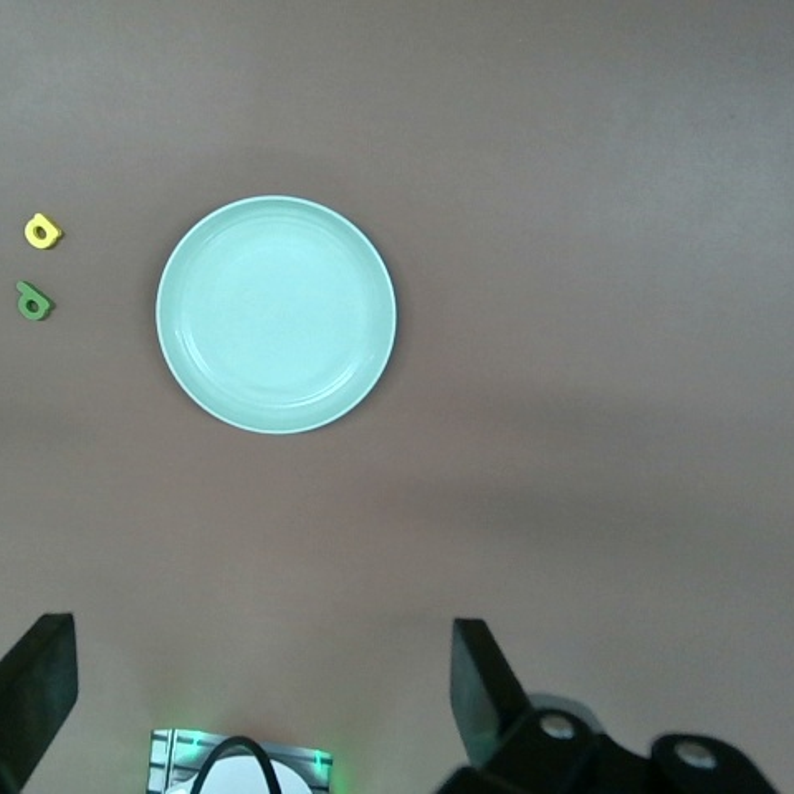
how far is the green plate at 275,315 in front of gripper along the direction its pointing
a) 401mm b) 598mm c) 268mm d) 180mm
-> a) 401mm
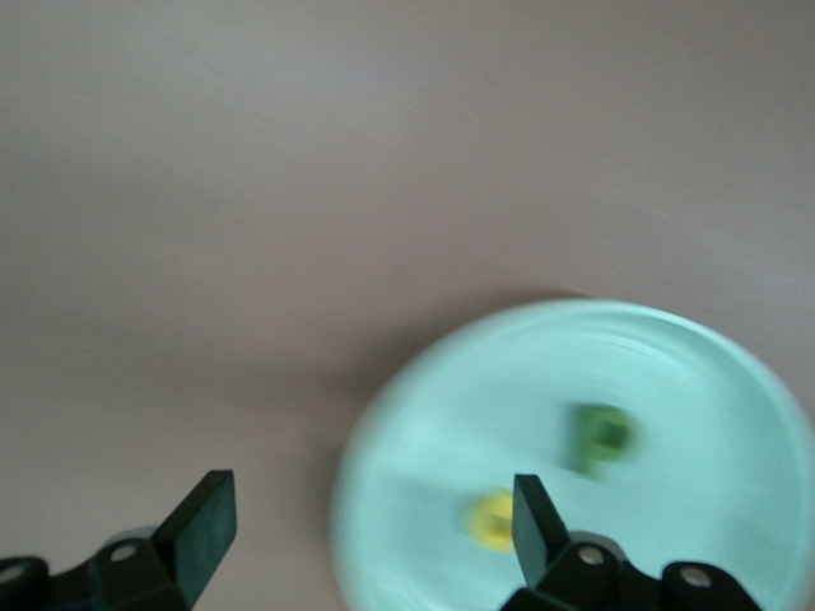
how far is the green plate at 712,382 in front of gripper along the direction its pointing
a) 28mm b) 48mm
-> b) 48mm
